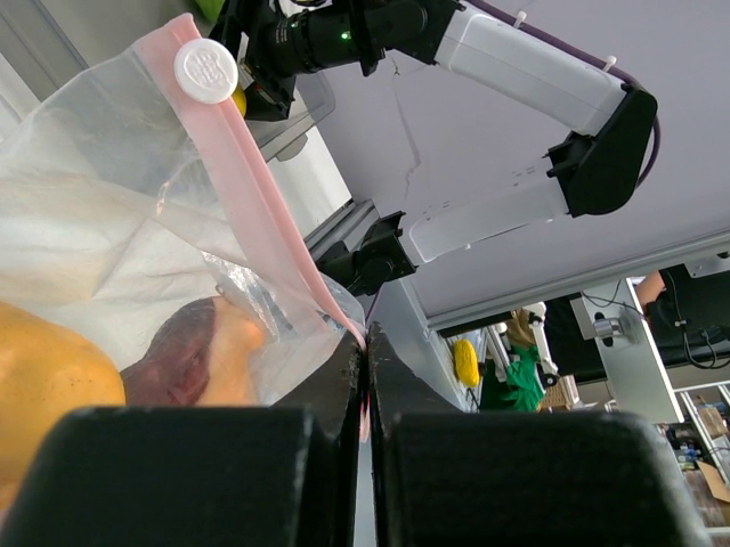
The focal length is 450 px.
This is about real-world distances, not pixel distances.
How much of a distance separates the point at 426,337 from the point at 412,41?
628 mm

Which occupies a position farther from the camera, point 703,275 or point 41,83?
point 703,275

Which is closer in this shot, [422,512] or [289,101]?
[422,512]

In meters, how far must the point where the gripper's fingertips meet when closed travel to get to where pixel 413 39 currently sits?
0.367

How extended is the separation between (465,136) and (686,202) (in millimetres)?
389

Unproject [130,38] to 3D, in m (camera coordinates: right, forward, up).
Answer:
(-0.251, 0.465, 0.252)

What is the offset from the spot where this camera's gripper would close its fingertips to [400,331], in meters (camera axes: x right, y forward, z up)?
(0.062, 0.686, -0.083)

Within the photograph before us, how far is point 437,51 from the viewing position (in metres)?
0.428

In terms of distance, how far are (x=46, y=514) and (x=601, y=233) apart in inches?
35.58

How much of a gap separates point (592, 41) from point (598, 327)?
2.091 feet

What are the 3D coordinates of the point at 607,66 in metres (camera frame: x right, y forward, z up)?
(0.227, 0.420, 0.200)

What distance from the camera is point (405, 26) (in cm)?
41.2

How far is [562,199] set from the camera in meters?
0.468

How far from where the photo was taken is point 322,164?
76.9cm

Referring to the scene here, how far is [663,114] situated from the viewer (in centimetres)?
69.9

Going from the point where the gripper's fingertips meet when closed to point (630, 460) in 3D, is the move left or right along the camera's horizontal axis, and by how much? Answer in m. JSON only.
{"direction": "right", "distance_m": 0.021}

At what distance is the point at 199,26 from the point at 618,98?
0.502 m

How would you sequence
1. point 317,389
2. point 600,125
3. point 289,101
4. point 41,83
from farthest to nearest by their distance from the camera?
point 289,101
point 600,125
point 41,83
point 317,389

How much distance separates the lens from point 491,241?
2.863 feet

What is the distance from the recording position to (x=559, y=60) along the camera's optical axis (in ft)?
1.328

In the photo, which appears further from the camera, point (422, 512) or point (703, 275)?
point (703, 275)

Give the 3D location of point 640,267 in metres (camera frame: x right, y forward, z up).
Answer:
(0.493, 0.802, 0.018)

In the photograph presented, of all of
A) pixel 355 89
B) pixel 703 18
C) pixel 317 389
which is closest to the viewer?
pixel 317 389

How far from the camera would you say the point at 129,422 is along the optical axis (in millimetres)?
35

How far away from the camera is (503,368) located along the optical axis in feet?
4.754

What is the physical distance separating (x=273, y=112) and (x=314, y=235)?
20.3cm

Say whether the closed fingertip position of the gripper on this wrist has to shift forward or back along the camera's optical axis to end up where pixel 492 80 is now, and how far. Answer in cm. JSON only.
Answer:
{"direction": "forward", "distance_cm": 28.3}
